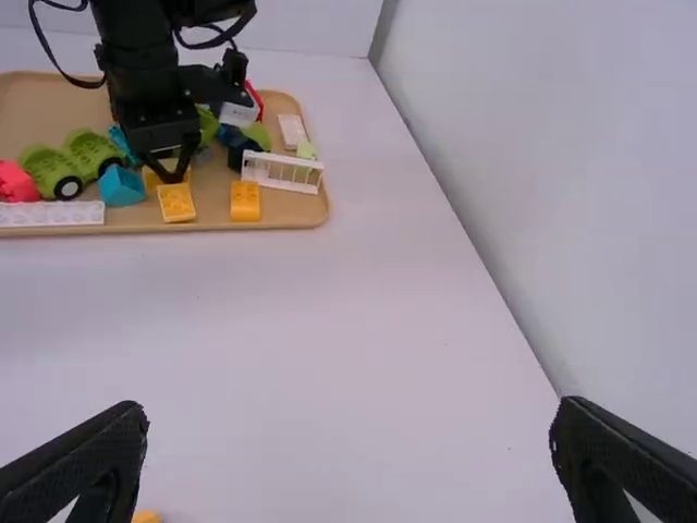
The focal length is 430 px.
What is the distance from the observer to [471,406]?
42.3 centimetres

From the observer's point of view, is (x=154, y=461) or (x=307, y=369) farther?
(x=307, y=369)

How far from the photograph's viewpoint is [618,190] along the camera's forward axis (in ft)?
1.334

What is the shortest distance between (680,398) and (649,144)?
225 millimetres

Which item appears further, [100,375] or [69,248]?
[69,248]

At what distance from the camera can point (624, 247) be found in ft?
1.330

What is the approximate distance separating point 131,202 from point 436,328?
358 millimetres

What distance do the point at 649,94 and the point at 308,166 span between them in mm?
345

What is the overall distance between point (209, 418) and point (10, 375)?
159 millimetres

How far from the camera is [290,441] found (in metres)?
0.359

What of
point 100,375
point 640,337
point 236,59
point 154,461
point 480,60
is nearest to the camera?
point 154,461

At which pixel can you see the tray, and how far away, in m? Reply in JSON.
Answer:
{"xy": [61, 109], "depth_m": 0.517}

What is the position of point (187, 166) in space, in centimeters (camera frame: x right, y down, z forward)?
(-18.6, -11.5, 48.8)

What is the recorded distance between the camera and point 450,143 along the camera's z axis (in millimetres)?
637

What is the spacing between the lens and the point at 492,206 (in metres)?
0.565

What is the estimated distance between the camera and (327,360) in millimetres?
414

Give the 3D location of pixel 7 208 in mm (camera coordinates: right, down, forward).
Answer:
(-329, -56, 406)

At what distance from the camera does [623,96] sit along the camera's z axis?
15.51 inches
